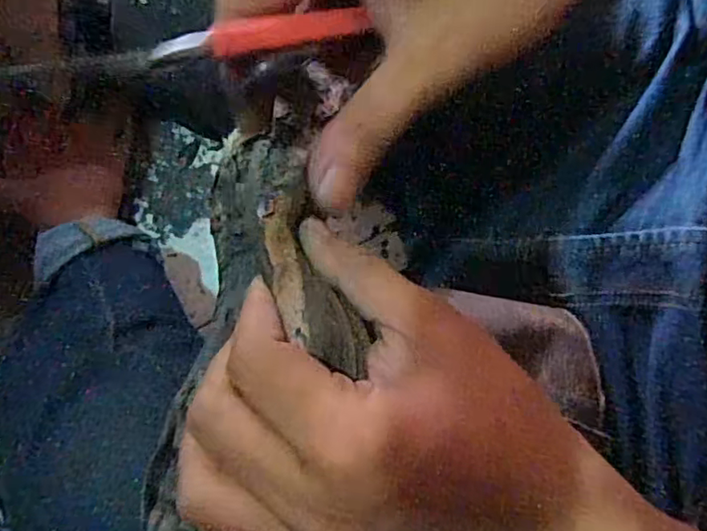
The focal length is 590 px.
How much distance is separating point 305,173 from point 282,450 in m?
0.102

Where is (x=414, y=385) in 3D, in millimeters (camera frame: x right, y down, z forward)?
(19, 37, 189)

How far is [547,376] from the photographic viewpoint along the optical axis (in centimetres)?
29.1

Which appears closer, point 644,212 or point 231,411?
point 231,411

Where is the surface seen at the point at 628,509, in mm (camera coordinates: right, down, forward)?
(96, 84, 214)

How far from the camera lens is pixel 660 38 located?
31.3 cm

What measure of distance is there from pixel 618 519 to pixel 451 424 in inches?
2.87

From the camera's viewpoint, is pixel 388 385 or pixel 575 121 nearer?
pixel 388 385

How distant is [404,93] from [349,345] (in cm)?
9.2

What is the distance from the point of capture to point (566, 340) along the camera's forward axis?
30.1cm

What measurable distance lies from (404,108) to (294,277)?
0.072 m

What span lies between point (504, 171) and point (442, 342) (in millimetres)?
187

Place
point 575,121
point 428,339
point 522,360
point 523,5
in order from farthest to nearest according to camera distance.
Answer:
point 575,121, point 522,360, point 428,339, point 523,5

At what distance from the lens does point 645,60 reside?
0.318 metres

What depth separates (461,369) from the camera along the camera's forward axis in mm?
200

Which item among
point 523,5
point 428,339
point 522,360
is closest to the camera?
point 523,5

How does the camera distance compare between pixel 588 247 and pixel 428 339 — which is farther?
pixel 588 247

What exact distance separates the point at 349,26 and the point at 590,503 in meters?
0.178

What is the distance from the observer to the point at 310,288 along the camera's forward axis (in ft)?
0.716

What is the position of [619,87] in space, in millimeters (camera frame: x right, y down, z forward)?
(152, -101, 327)

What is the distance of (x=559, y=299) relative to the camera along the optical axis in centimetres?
32.4

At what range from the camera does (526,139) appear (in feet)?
1.148

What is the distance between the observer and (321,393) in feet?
0.592
